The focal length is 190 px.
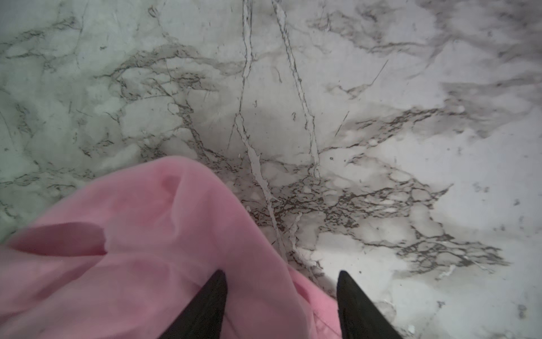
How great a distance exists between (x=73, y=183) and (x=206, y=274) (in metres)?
0.174

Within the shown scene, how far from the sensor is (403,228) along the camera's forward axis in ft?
0.447

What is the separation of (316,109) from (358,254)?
0.353 ft

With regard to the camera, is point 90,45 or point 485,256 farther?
point 90,45

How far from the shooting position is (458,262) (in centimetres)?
13.0

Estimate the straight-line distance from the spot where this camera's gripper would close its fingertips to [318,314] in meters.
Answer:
0.038

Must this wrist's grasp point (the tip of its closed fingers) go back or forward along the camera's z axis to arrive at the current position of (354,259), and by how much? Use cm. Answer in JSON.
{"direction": "forward", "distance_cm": 4.4}

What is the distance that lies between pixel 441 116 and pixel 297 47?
121mm

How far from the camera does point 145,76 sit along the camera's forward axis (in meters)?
0.173

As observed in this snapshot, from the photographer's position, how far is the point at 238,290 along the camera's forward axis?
9.2cm

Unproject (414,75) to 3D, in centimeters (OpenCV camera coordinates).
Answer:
(10.4, -7.0, 14.4)

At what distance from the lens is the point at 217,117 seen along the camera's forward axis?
6.34 inches

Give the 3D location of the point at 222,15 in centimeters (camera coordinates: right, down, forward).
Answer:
(-5.0, -13.2, 16.9)

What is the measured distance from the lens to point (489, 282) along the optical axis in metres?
0.127

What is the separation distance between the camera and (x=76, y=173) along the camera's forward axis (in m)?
0.173

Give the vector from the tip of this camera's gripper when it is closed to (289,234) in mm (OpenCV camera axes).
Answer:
(10, -7, 51)

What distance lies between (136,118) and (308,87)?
0.155 meters

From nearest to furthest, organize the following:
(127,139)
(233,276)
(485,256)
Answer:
(233,276), (485,256), (127,139)

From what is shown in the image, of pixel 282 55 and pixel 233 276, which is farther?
pixel 282 55

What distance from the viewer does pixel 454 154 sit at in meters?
0.136

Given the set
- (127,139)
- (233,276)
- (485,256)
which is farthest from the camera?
(127,139)

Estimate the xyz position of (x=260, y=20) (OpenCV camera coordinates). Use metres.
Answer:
(-0.016, -0.125, 0.164)

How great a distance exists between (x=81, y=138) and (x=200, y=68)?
12.7 centimetres

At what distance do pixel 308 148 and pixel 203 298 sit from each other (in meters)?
0.113

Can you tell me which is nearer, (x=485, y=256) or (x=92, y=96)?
(x=485, y=256)

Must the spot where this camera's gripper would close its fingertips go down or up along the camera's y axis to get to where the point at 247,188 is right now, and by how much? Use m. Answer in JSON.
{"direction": "up", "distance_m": 0.040}

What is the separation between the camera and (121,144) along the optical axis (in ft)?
0.557
